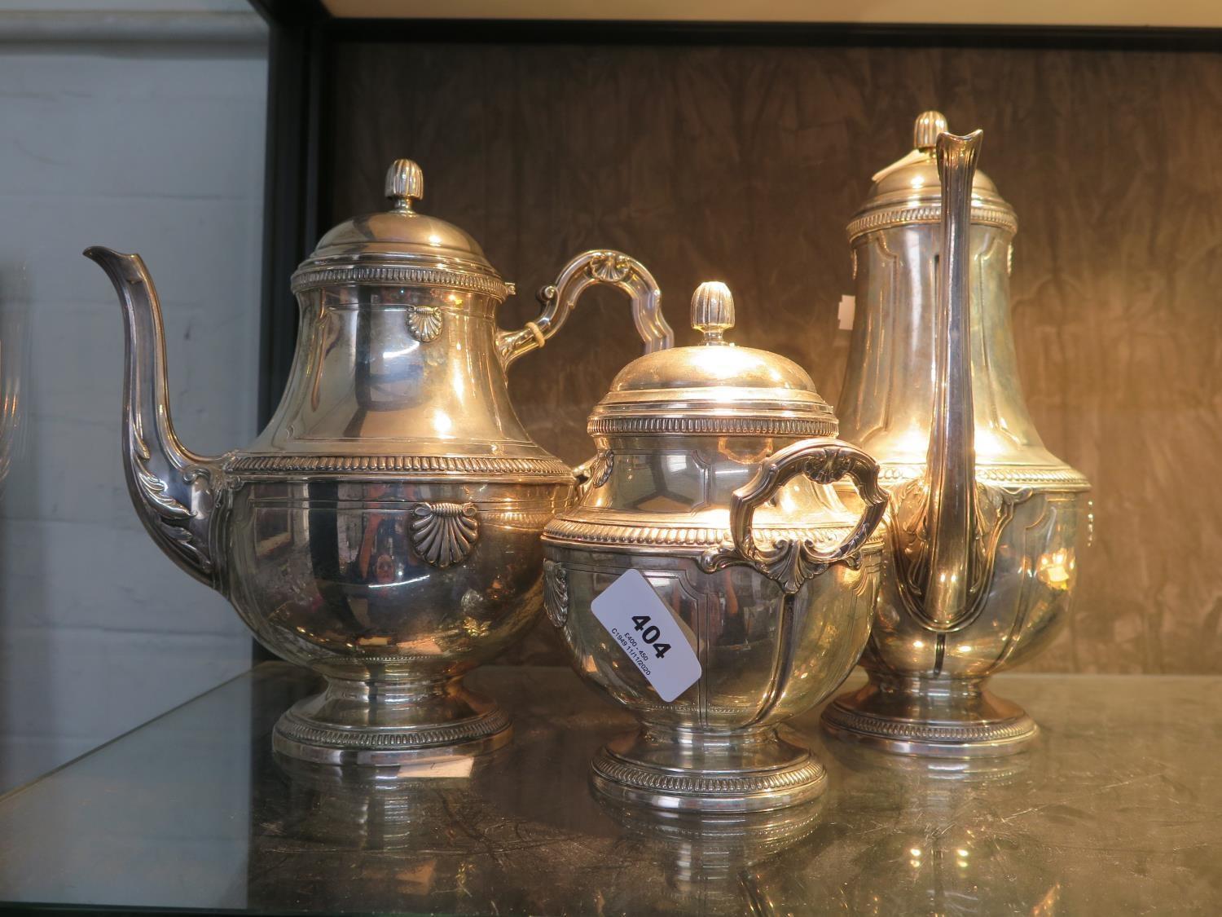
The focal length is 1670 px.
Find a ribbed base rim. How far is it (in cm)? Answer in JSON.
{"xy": [708, 785], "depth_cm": 56.4}
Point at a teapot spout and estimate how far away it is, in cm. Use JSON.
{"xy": [952, 398], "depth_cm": 58.2}
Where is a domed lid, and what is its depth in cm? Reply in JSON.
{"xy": [713, 386], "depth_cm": 57.3}
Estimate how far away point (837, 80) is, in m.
0.80
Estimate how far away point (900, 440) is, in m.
0.65
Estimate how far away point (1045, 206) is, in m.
0.79
